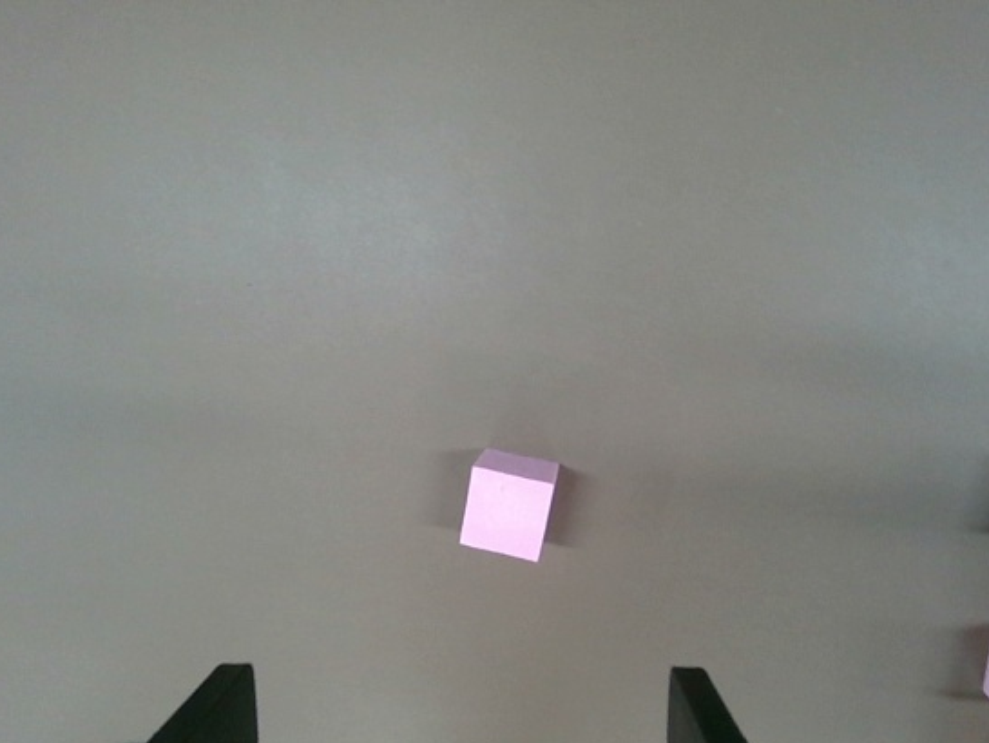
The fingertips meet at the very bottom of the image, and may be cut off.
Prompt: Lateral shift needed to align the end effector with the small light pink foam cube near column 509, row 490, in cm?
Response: Right by 1.3 centimetres.

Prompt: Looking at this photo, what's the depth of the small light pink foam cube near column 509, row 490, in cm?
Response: 51.1 centimetres.

